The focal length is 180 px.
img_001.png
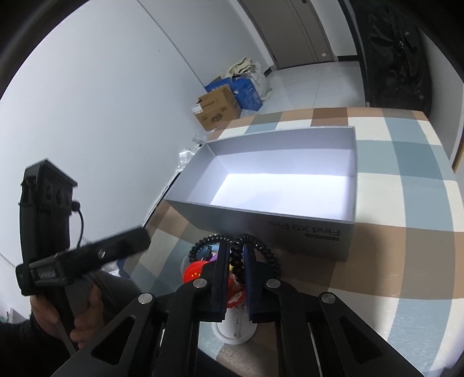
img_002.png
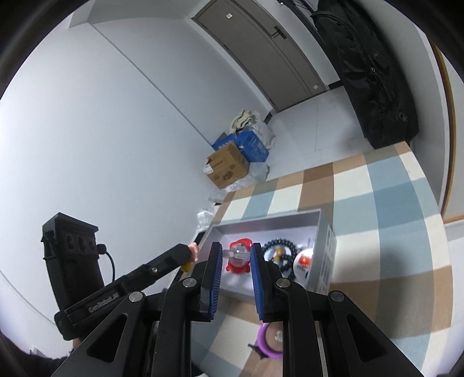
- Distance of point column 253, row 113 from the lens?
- 148.0 cm
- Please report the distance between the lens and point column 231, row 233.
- 28.1 cm
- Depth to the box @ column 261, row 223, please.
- 22.7 cm
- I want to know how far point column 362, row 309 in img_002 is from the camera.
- 11.5 cm
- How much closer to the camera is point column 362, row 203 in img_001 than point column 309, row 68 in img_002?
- 150.4 cm
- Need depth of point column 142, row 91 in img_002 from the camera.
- 102.2 cm
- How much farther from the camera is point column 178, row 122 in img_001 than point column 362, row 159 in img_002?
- 82.7 cm
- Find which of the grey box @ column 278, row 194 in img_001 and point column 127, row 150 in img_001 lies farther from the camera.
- Point column 127, row 150 in img_001
